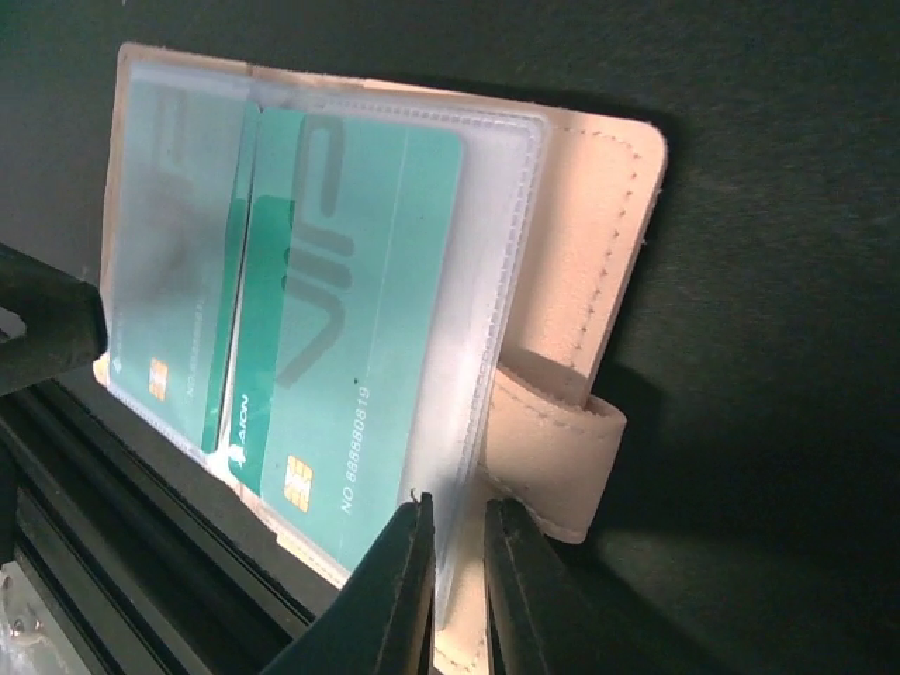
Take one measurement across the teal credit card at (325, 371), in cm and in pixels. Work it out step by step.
Physical size: about 8.3 cm
Endpoints: (301, 533), (364, 120)
Apparent size = sqrt((364 - 301)^2 + (533 - 120)^2) = 418 px
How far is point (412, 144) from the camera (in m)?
0.090
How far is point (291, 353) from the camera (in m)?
0.112
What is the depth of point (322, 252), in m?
0.104
